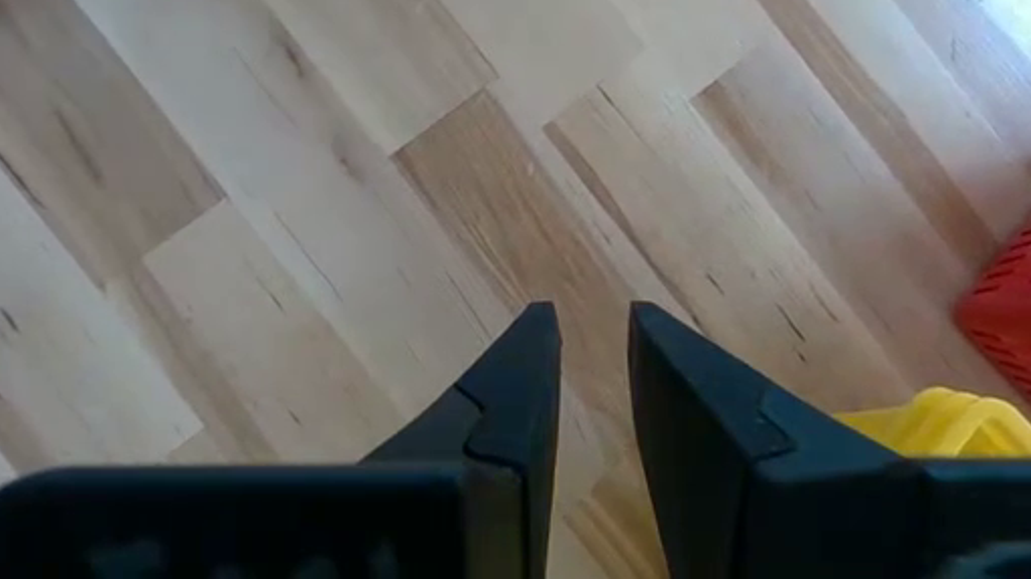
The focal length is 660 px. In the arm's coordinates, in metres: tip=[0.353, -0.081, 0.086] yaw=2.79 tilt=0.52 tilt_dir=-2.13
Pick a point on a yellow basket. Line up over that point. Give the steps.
Yellow basket: pixel (955, 424)
Spot straight below the gripper: (537, 324)
Offset right in the picture ≈ 0.084 m
Offset up in the picture ≈ -0.021 m
Picture right, in the arm's axes = (cos(yaw), sin(yaw)) = (cos(2.79), sin(2.79)) = (-0.939, 0.344)
Picture up, in the arm's axes = (-sin(yaw), cos(yaw)) = (-0.344, -0.939)
Move = offset right · picture right + offset up · picture up = 0.084 · (-0.939, 0.344) + (-0.021) · (-0.344, -0.939) = (-0.072, 0.049) m
Goal = tip + move = (0.353, -0.081) + (-0.072, 0.049) = (0.281, -0.032) m
Distance to move = √((-0.072)² + 0.049²) = 0.087 m
Lined up before the move (within 0.02 m)? 0.087 ≥ 0.02, so no
